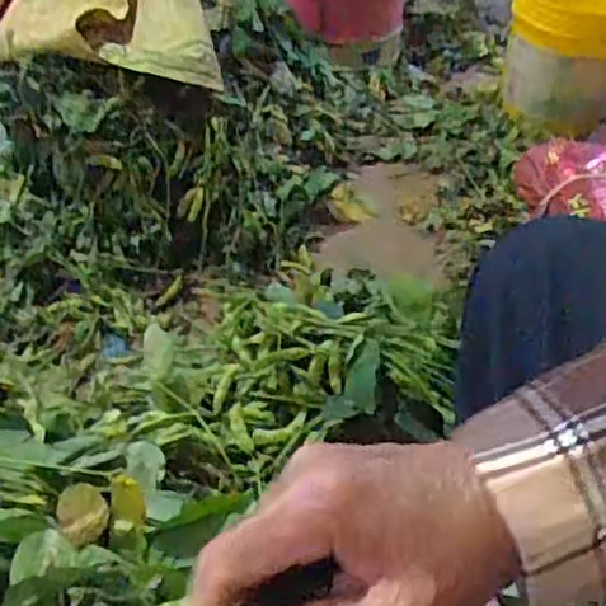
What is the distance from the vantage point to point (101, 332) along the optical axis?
108.1cm

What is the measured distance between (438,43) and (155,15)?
2.964ft

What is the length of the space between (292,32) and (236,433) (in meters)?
0.817

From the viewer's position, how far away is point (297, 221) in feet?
4.192

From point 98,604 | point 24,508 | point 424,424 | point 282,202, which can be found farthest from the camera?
point 282,202

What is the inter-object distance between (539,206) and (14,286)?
75.1cm

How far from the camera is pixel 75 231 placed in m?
1.126

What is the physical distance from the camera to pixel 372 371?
0.825 m

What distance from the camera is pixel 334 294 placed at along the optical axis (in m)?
0.942

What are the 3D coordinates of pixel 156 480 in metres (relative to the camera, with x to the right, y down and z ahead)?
(-0.109, 0.133, 0.593)

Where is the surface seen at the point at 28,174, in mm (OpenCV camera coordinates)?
(-389, -182, 1137)

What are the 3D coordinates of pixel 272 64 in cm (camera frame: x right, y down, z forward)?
(-4.9, -39.1, 130.2)

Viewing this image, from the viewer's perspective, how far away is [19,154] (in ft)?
3.729

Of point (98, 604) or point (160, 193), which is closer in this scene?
point (98, 604)

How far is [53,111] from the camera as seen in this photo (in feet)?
3.524

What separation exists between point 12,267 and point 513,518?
984mm

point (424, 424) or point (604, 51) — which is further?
point (604, 51)

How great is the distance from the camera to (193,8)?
1.160 m

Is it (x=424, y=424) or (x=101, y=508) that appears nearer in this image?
(x=101, y=508)

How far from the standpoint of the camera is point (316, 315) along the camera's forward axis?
870 millimetres

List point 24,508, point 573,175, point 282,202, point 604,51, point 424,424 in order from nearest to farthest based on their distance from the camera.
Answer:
1. point 24,508
2. point 424,424
3. point 573,175
4. point 282,202
5. point 604,51

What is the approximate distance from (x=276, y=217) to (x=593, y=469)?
1000mm

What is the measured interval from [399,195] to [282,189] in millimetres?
272
